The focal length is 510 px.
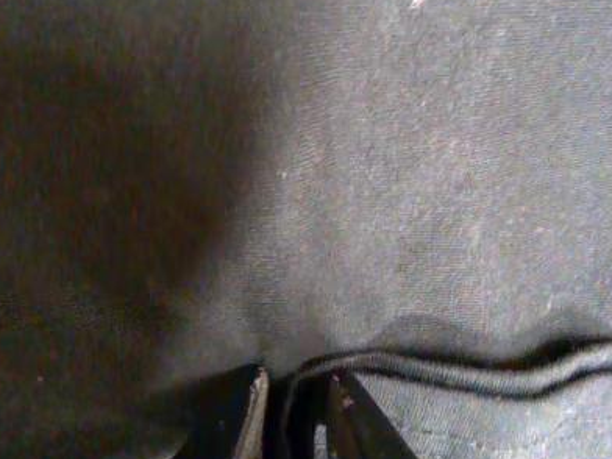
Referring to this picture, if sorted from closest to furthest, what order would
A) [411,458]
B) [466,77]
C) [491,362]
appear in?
[411,458] < [466,77] < [491,362]

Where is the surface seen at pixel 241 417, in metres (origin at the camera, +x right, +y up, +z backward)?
(-0.010, -0.028, -0.075)

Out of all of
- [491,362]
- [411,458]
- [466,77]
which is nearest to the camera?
[411,458]

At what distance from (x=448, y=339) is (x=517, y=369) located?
0.84 inches

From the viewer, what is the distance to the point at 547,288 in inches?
4.28

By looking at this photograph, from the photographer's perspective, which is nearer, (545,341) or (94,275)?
(94,275)

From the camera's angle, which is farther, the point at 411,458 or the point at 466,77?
the point at 466,77

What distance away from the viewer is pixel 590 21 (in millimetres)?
91

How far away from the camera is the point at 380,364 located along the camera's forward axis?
10.1 centimetres

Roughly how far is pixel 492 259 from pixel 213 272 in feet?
0.182

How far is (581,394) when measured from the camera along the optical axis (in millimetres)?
121

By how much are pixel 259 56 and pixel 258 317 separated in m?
0.044

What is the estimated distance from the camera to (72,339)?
83 millimetres

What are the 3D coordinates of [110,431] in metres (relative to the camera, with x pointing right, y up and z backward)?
(-0.035, -0.036, -0.091)

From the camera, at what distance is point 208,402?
0.094m

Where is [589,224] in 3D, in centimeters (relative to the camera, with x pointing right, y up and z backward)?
(5.9, 0.1, -10.6)

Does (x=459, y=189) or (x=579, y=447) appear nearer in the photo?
(x=459, y=189)

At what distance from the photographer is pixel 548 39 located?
0.293ft

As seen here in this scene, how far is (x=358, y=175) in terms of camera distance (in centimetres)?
8.7

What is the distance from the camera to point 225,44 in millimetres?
74

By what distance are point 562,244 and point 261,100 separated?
0.070 m

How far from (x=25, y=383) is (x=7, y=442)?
0.012 meters

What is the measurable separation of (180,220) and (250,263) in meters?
0.014
